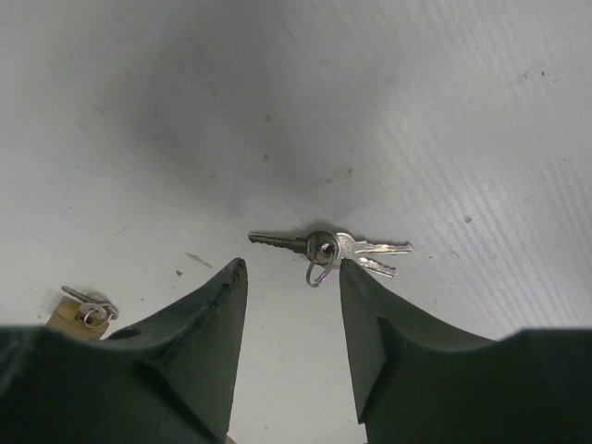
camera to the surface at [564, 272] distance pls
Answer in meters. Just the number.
0.177

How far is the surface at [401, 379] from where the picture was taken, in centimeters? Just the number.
6.4

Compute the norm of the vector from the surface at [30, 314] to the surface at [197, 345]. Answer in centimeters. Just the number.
21.3

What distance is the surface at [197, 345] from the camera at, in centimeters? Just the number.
7.4

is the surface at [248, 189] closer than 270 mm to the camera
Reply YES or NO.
YES

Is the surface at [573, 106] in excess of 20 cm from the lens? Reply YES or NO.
NO

